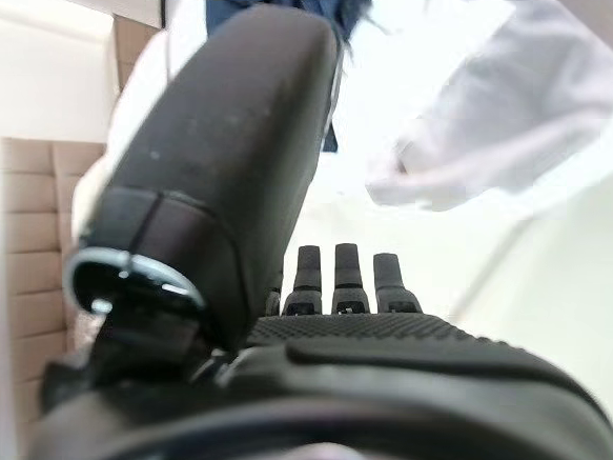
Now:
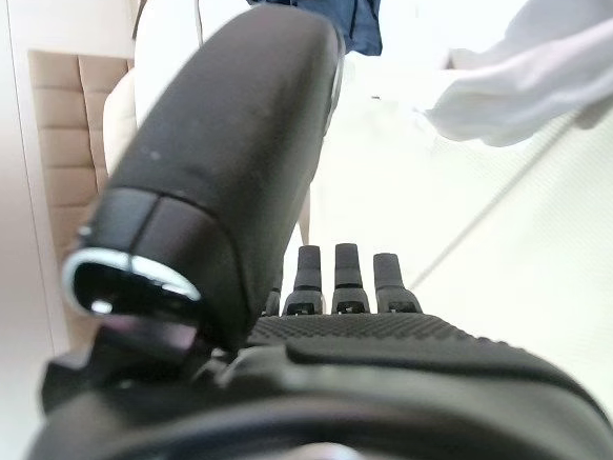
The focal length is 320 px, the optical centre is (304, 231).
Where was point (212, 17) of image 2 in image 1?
hidden
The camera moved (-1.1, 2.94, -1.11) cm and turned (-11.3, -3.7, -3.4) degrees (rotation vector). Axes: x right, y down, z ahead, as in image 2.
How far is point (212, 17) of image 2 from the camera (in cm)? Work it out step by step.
Match in image 1: hidden, so can't triangulate
Depth by eye: about 73.6 cm
